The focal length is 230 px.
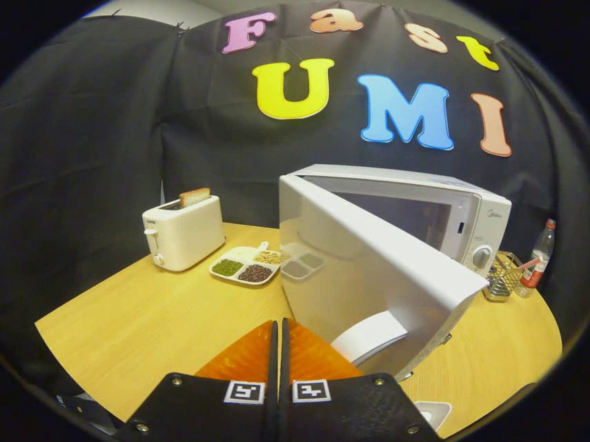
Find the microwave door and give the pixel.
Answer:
(379,272)

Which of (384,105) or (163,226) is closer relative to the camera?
(163,226)

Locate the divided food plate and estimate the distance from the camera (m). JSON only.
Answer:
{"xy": [248, 263], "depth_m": 0.517}

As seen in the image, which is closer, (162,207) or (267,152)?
(162,207)

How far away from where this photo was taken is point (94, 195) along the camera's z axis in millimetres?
562

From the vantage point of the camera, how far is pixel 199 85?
744 mm

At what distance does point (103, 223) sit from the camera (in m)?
0.61

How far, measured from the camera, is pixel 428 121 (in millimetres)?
616

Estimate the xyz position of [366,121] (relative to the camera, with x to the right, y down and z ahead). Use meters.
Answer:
(0.251, -0.395, 0.685)

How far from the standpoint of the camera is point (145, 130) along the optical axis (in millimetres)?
719

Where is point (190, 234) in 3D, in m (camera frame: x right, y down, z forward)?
(-0.247, 0.034, 0.497)

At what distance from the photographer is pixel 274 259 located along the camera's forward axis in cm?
54.4

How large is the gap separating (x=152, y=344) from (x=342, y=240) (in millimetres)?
336

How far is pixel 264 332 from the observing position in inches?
4.67

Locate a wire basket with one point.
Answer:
[501,277]

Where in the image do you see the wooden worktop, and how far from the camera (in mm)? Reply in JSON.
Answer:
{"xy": [145, 320], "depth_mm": 302}

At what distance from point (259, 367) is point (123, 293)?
0.48m

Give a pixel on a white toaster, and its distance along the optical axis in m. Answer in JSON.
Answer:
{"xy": [183, 232], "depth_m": 0.470}

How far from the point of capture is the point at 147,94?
0.66 meters

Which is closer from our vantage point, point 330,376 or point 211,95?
point 330,376

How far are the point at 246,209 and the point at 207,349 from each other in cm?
66.7

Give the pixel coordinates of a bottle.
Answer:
(539, 251)

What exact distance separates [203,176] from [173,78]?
600 mm
